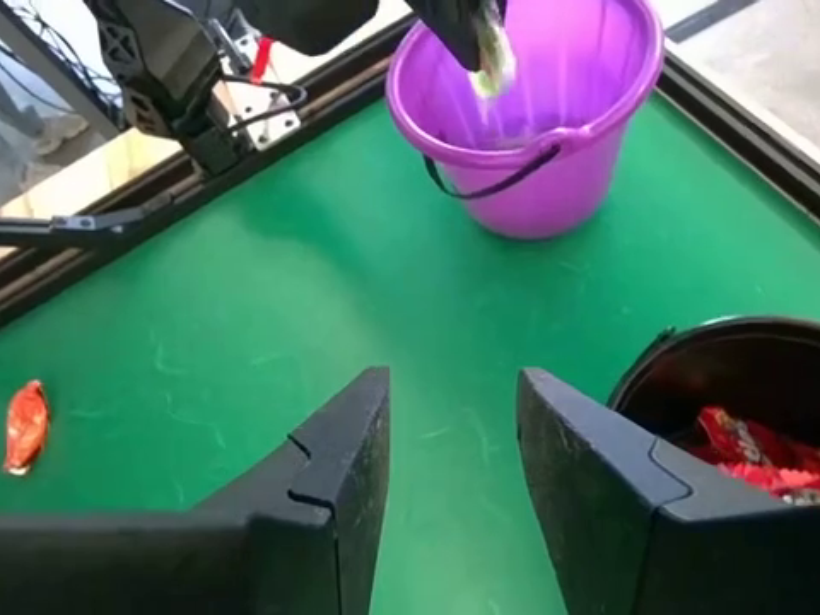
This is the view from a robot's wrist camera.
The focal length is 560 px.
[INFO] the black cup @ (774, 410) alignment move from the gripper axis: Right 181 mm and down 102 mm.
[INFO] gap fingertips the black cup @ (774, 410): 264 mm.
